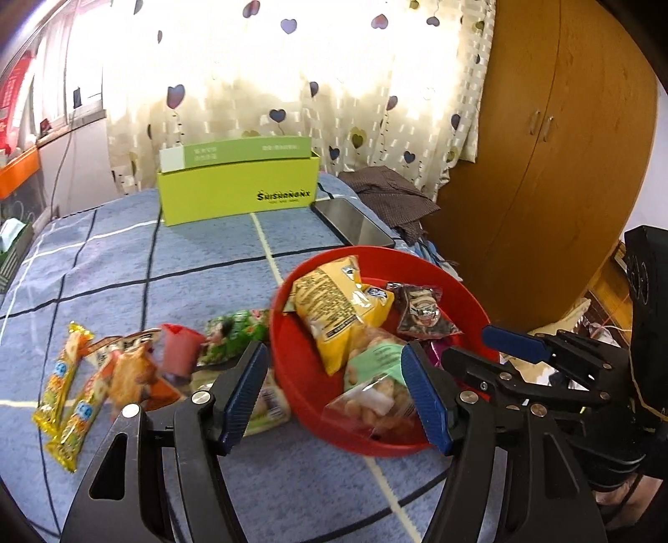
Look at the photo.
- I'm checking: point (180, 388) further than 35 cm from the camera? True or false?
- False
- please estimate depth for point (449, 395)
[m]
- 0.071 m
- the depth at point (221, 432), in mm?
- 61 mm
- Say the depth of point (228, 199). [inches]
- 14.4 in
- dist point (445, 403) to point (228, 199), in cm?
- 39.5 cm
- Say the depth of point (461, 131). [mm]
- 731 mm
